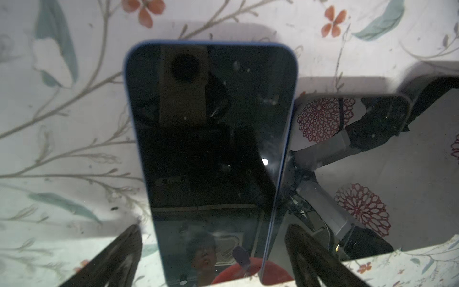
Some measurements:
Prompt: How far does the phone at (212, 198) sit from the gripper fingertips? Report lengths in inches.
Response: 0.8 in

